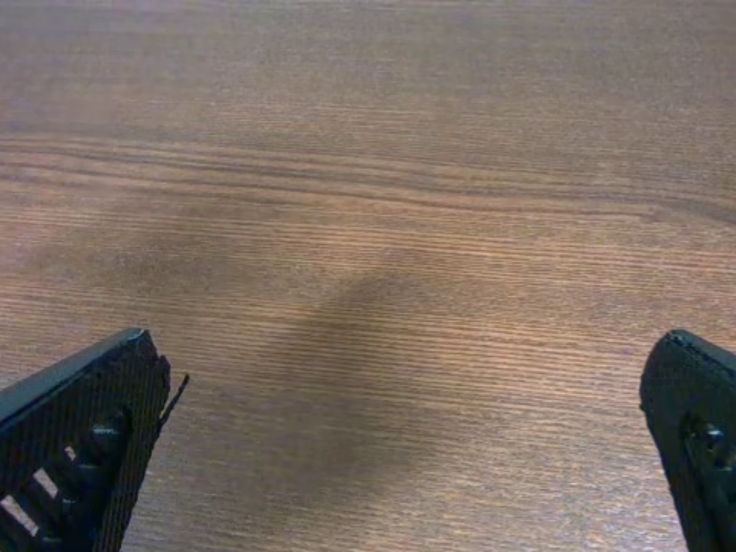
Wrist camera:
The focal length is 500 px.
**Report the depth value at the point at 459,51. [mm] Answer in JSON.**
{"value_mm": 368}

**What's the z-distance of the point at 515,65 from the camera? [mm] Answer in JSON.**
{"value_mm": 353}

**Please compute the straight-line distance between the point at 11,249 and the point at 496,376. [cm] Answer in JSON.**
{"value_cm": 27.6}

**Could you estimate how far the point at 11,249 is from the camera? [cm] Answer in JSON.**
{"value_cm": 29.4}

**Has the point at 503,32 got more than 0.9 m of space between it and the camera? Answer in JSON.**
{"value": false}

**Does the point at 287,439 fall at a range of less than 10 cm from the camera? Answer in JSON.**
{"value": false}

